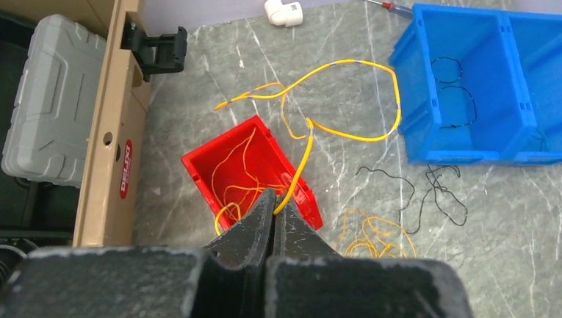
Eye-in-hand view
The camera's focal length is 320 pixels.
**Question:** Give me the range from the camera to pixel (x=196, y=78).
**Answer:** Pixel (x=196, y=78) sits 53.6 cm from the camera.

**Question:** Can you see whether pixel (x=248, y=175) or pixel (x=125, y=242) is farther from the camera?
**Answer:** Comparing pixel (x=125, y=242) and pixel (x=248, y=175), the more distant object is pixel (x=248, y=175).

**Question:** Let me check the distance from pixel (x=405, y=81) to pixel (x=125, y=242).
**Answer:** From pixel (x=405, y=81) to pixel (x=125, y=242) it is 49.0 cm.

**Question:** Tell me if pixel (x=233, y=48) is beyond 110 cm from the camera.
**Answer:** no

